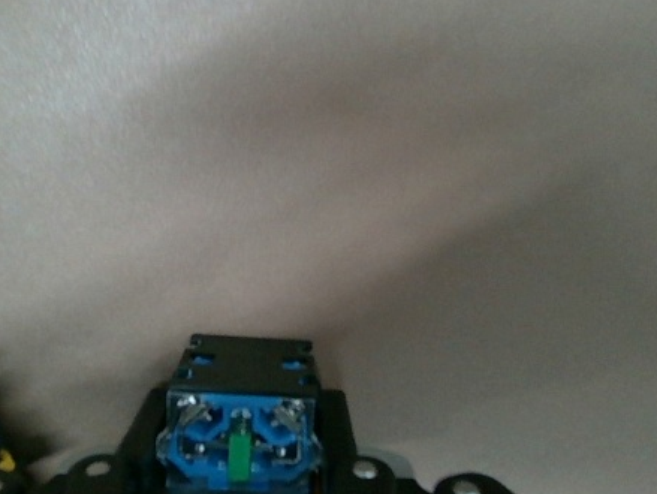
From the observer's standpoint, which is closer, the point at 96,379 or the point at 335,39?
the point at 335,39

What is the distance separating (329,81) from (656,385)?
12.1cm

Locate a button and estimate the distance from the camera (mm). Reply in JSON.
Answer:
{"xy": [238, 437], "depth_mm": 128}

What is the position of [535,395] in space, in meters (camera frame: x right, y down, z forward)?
(0.056, 0.041, 0.166)

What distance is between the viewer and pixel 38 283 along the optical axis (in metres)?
0.151

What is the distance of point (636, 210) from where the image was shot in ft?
0.496

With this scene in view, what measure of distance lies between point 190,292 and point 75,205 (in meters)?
0.037

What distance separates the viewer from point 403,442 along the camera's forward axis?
0.553ft

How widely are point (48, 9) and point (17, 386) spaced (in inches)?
4.05

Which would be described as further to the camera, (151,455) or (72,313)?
(72,313)

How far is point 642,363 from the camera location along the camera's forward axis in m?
0.164

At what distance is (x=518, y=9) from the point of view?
0.446 feet

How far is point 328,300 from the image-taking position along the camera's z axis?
0.509 feet

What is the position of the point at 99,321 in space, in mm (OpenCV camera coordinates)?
(-62, 20, 155)

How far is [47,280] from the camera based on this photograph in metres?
0.151

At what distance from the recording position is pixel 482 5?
0.444 feet
